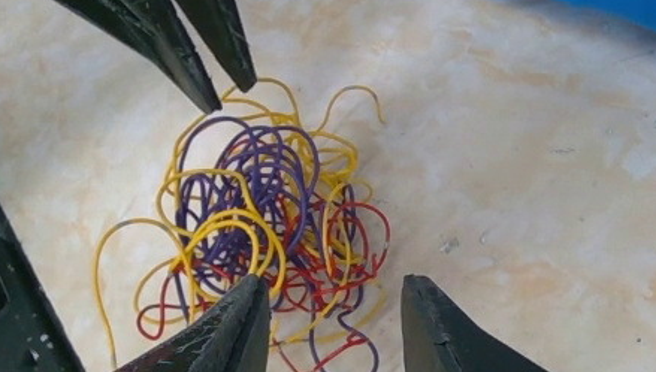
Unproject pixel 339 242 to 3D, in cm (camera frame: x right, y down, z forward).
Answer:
(0.5, 2.2, 24.5)

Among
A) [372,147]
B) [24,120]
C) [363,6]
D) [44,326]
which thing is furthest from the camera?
[24,120]

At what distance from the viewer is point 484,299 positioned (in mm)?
260

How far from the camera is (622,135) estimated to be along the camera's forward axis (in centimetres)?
27.1

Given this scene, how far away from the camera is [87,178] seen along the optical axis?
37.8cm

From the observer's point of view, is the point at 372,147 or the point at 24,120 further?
the point at 24,120

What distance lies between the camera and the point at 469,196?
0.284 meters

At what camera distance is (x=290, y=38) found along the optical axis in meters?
0.371

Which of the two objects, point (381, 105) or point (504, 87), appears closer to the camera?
point (504, 87)

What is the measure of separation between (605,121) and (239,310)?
0.217m

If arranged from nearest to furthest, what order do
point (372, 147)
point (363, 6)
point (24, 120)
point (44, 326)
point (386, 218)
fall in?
point (386, 218) < point (372, 147) < point (44, 326) < point (363, 6) < point (24, 120)

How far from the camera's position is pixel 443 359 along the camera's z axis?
0.092 metres

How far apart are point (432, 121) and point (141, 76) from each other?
19.3cm

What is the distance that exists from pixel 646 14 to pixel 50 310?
0.323 metres

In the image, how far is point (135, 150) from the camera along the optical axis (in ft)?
1.227

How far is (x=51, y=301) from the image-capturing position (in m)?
0.344

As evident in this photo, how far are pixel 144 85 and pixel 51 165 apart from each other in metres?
0.073

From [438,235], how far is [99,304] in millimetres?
175

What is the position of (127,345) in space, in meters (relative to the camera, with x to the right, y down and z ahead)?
(-0.096, 0.077, 0.313)

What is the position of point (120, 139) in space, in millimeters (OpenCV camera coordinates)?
(-121, -27, 383)

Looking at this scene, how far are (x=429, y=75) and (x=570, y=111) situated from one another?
0.072 m

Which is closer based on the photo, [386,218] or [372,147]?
[386,218]

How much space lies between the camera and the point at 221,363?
94 mm
